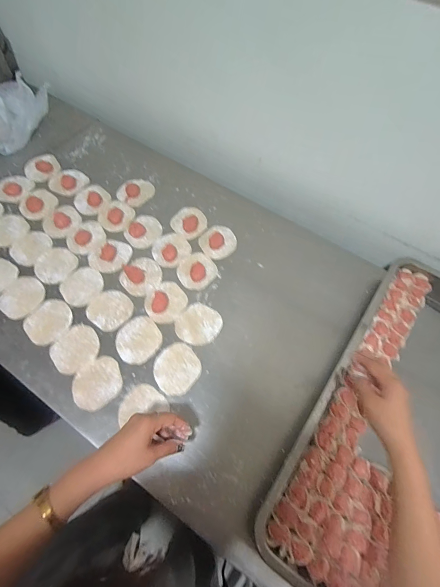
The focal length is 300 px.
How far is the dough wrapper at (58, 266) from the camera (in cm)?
65.2
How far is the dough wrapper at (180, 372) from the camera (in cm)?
55.3
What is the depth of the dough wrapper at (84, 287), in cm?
62.9
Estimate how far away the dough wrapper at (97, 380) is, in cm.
53.7
